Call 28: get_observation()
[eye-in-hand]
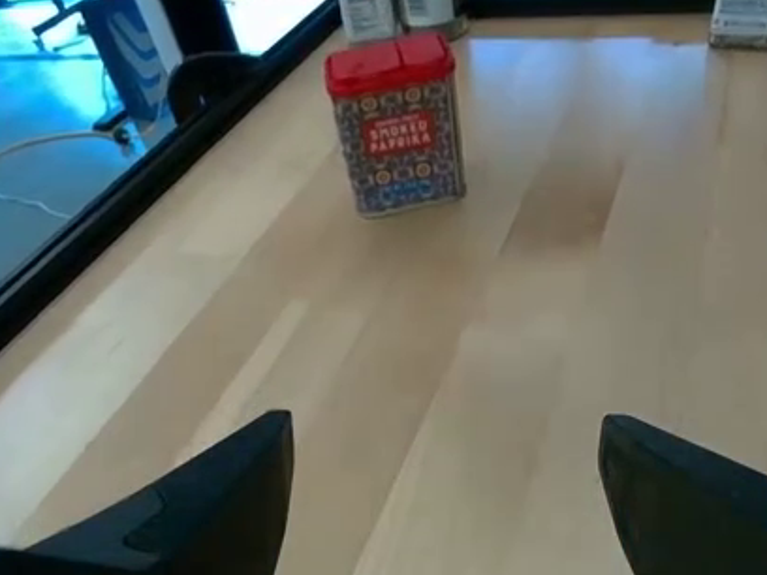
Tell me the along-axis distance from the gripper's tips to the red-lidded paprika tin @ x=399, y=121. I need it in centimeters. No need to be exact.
24 centimeters
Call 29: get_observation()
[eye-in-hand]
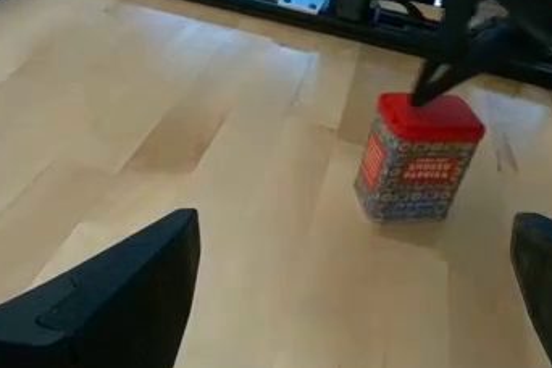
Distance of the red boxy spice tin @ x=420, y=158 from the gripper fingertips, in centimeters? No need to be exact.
24 centimeters
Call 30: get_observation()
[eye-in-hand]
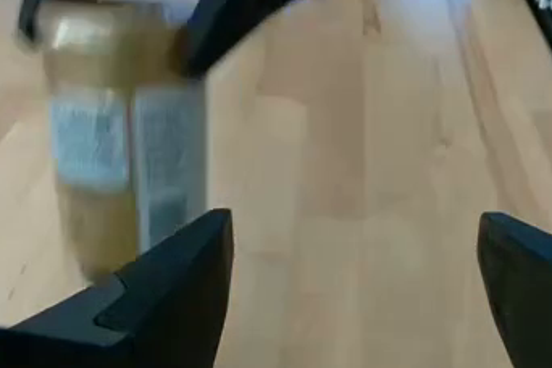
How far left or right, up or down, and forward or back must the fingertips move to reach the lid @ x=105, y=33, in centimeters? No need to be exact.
Left: 7 centimeters; up: 3 centimeters; forward: 7 centimeters
